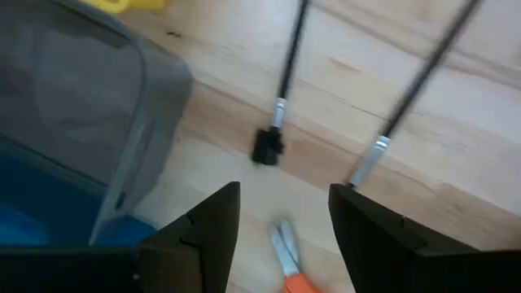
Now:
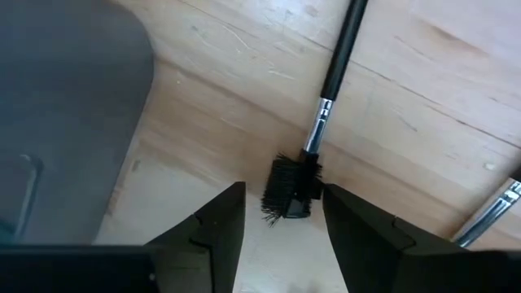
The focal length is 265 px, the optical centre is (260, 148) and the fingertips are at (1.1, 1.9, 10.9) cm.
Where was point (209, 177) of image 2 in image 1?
[220, 144]
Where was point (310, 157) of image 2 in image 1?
[275, 129]
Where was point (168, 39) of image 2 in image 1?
[198, 70]
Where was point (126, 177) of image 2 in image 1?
[172, 149]
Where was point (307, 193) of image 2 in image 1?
[275, 150]
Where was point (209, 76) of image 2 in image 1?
[219, 88]
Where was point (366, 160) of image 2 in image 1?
[307, 130]
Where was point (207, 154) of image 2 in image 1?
[218, 131]
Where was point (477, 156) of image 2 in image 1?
[364, 124]
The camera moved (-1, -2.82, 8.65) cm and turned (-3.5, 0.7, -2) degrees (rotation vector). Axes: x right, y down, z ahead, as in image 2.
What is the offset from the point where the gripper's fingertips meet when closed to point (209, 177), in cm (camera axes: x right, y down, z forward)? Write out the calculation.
In image 1: (220, 144)
Lens distortion: small
Without the rotation = (220, 144) rotated by (3.5, -0.7, 2) degrees = (217, 126)
Disparity in y = 126 - 177 = -51 px
Pixels from centre = 126 - 148 = -22 px
Depth = (focal length × move down - pixels from centre × move ahead) / disparity = (265 × (-2.82) - (-22) × 8.65) / (-51) = (-747.3 - (-190.3)) / (-51) = -557 / (-51) = 10.9 cm
Right of the camera = (x - centre x) × depth / focal length = (209 - 260) × 10.9 / 265 = -2.1 cm
Down from the camera = (y - centre y) × depth / focal length = (177 - 148) × 10.9 / 265 = 1.2 cm
From the fingertips = (right, down, depth) - fingertips = (-2.1, 1.2, 10.9) - (1.1, 1.9, 10.9) = (-3.2, -0.7, 0.0) cm
Would the fingertips close on that exact spot? maybe
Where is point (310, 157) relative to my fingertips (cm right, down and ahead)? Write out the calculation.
In image 1: (275, 129)
Lens distortion: small
Without the rotation = (275, 129) rotated by (3.5, -0.7, 2) degrees = (273, 113)
Disparity in y = 113 - 157 = -44 px
Pixels from centre = 113 - 148 = -35 px
Depth = (focal length × move down - pixels from centre × move ahead) / disparity = (265 × (-2.82) - (-35) × 8.65) / (-44) = (-747.3 - (-302.75)) / (-44) = -444.55 / (-44) = 10.1 cm
Right of the camera = (x - centre x) × depth / focal length = (310 - 260) × 10.1 / 265 = 1.9 cm
Down from the camera = (y - centre y) × depth / focal length = (157 - 148) × 10.1 / 265 = 0.3 cm
From the fingertips = (right, down, depth) - fingertips = (1.9, 0.3, 10.1) - (1.1, 1.9, 10.9) = (0.8, -1.6, -0.8) cm
Would the fingertips close on that exact spot? maybe
